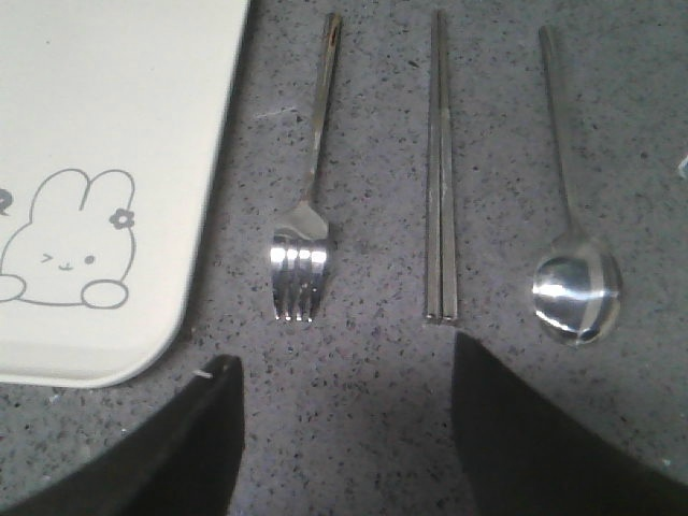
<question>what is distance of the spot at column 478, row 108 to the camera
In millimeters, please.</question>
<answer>276</answer>
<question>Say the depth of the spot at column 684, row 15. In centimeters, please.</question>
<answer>30.3</answer>
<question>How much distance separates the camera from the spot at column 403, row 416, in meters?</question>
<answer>0.211</answer>
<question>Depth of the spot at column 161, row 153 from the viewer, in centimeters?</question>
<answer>26.7</answer>
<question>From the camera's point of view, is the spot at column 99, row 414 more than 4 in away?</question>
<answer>yep</answer>
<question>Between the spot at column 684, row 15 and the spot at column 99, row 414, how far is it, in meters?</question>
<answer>0.365</answer>
